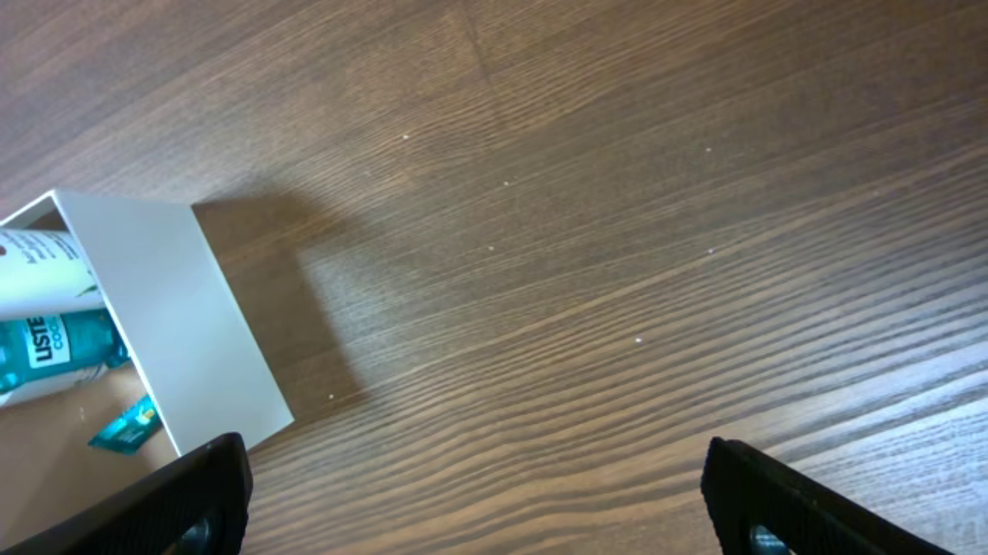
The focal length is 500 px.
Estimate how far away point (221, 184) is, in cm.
37.5
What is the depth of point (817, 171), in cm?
30.6
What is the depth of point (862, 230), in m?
0.303
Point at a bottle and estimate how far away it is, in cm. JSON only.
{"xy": [47, 276], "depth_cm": 27.1}
